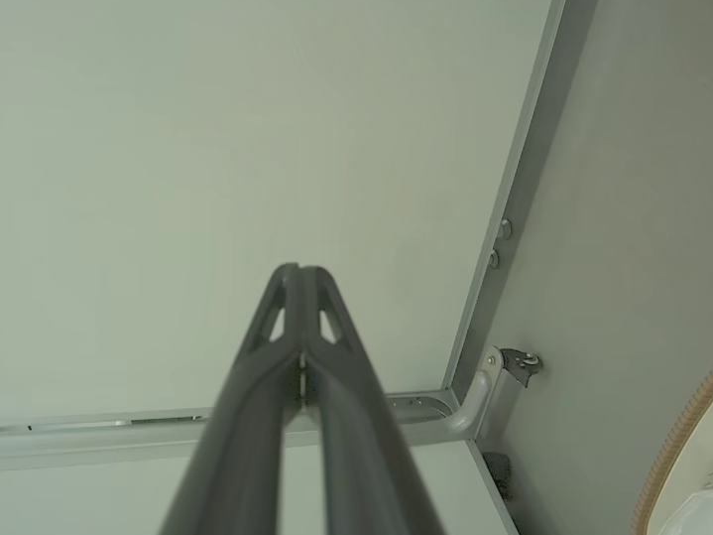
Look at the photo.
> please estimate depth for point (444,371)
~108.8 cm
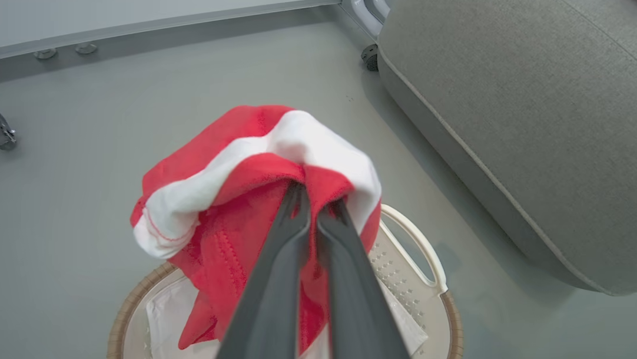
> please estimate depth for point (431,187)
~58.3 cm
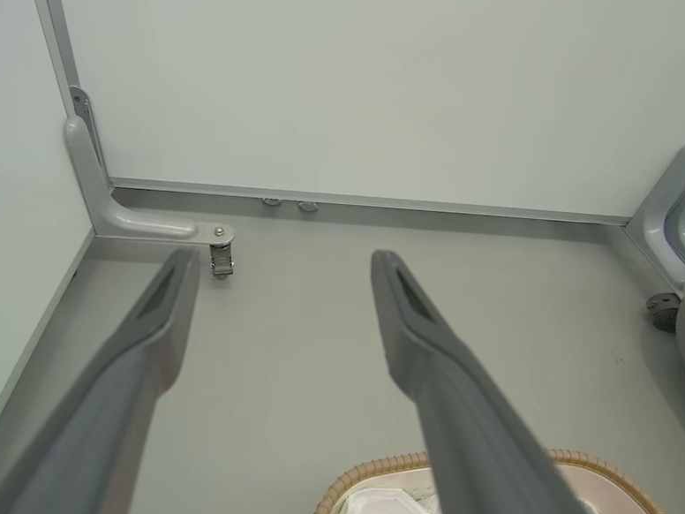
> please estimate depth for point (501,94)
~69.3 cm
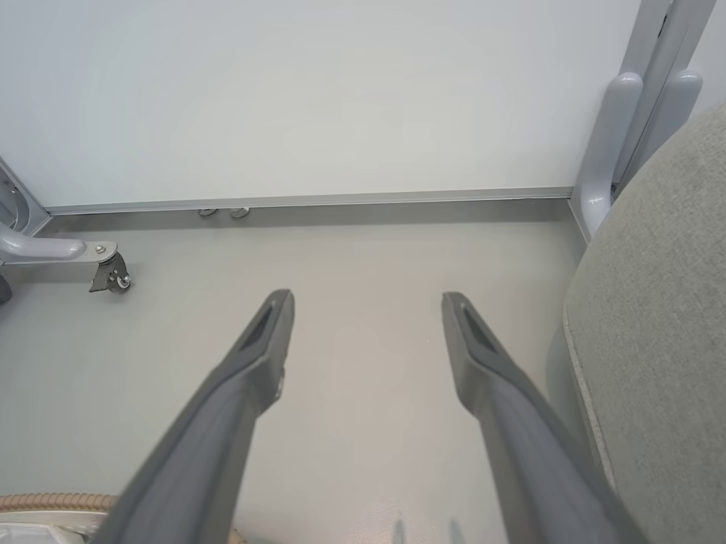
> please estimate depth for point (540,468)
~5.9 cm
